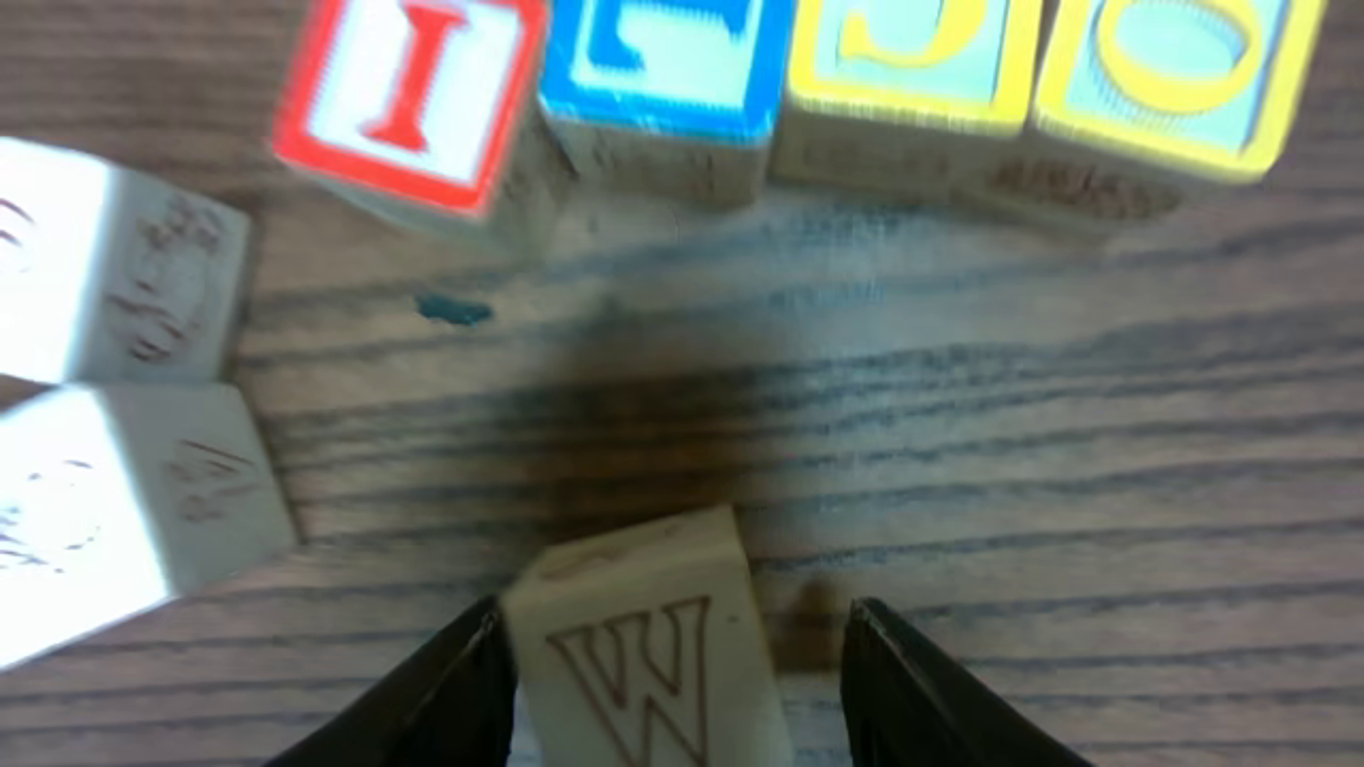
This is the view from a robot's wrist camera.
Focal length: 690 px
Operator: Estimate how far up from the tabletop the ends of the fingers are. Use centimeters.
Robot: 1.9 centimeters
